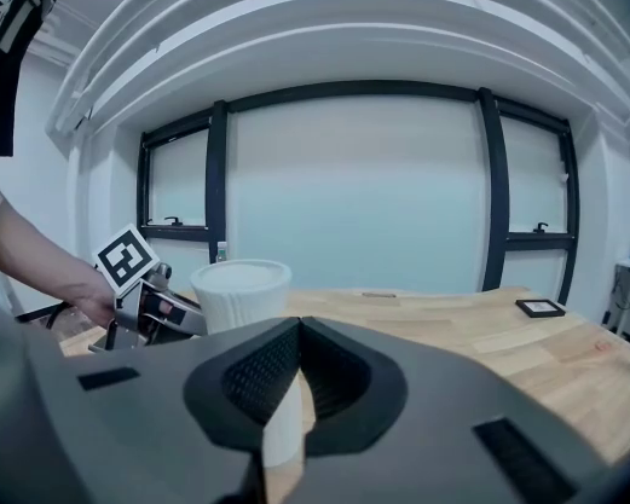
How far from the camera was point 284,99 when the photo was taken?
0.868 metres

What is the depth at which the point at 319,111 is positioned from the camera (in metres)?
0.889

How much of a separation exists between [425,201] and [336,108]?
29.01 inches

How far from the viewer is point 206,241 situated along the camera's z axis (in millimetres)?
1103

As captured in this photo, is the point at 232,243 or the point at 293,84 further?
the point at 232,243

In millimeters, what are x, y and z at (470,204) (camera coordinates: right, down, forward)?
(908, -245, 865)

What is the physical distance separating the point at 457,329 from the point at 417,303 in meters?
0.169

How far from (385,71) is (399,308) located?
44.78 inches

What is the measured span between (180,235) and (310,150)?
1097 mm

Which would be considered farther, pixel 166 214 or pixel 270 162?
pixel 166 214

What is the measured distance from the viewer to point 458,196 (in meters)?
0.869

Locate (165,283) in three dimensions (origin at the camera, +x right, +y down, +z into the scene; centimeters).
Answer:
(-20.7, 5.0, 20.9)

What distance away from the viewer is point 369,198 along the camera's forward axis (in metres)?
0.959

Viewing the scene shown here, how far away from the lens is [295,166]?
98.5 centimetres

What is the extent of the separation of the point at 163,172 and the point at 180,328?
1.615m

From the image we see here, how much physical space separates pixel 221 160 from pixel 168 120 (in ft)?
2.315

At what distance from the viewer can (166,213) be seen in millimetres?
1214

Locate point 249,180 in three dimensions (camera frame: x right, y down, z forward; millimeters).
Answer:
(-411, -447, 1048)

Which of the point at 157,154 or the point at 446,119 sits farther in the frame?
the point at 157,154

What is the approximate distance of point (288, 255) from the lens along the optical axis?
43.59 inches

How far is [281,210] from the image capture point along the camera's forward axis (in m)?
1.056
